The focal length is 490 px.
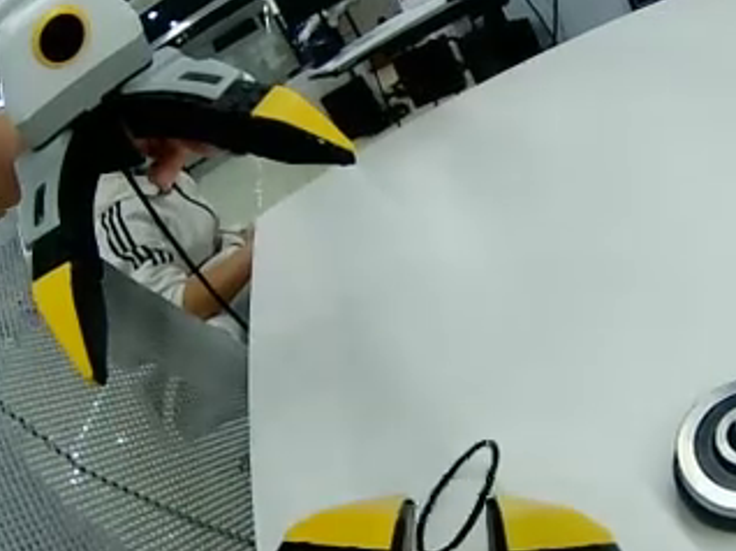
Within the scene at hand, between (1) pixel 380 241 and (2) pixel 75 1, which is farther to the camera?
(1) pixel 380 241

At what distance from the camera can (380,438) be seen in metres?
0.20

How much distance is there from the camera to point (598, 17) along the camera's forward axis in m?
1.67

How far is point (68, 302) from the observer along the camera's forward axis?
0.491 feet

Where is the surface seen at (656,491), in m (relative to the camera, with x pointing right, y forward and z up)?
(0.083, 0.117, -0.066)

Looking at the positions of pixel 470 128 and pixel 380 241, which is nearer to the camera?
pixel 380 241

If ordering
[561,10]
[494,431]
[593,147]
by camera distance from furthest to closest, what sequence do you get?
[561,10] > [593,147] > [494,431]

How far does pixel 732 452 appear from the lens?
93 millimetres

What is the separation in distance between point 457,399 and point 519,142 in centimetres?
25.5

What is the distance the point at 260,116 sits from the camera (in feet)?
0.63

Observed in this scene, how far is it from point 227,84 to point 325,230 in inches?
9.26

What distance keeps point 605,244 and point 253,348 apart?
0.23 metres

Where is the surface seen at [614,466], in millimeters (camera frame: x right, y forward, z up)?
(76, 132, -61)

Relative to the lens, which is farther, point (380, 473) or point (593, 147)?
point (593, 147)

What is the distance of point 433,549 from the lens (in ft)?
0.47

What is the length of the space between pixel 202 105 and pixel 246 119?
2.5 cm

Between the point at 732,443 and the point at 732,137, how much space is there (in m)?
0.22

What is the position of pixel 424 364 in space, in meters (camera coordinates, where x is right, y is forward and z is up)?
(0.026, 0.223, -0.041)

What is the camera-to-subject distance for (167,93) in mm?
203

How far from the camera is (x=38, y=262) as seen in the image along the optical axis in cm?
15.7

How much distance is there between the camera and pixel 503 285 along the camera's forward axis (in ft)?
0.78

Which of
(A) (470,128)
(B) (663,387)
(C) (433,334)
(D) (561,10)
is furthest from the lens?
(D) (561,10)
